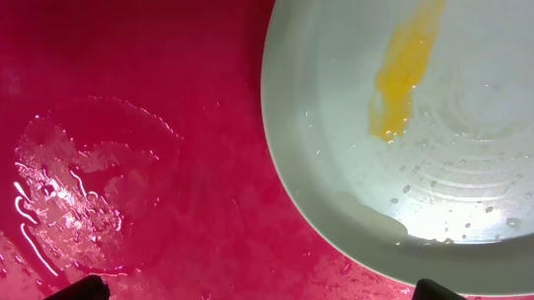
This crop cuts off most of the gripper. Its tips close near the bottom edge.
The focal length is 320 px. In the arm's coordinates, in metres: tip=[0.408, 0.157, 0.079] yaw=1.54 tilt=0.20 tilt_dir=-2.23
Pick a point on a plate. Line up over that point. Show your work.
Plate: at (458, 169)
Where the gripper would land: (282, 194)
Gap right in the image ≈ 0.082 m
Gap up in the image ≈ 0.021 m
Image right, in the arm's axes = (cos(yaw), sin(yaw)) = (cos(1.54), sin(1.54)) = (0.031, 1.000)
Image up, in the arm's axes = (-sin(yaw), cos(yaw)) = (-1.000, 0.031)
Move = gap right × image right + gap up × image up = 0.082 × (0.031, 1.000) + 0.021 × (-1.000, 0.031) = (-0.018, 0.083) m
New position = tip + move = (0.408, 0.157) + (-0.018, 0.083) = (0.390, 0.240) m
Distance to move = √((-0.018)² + 0.083²) = 0.085 m
Lined up before the move (within 0.02 m)? 0.085 ≥ 0.02, so no
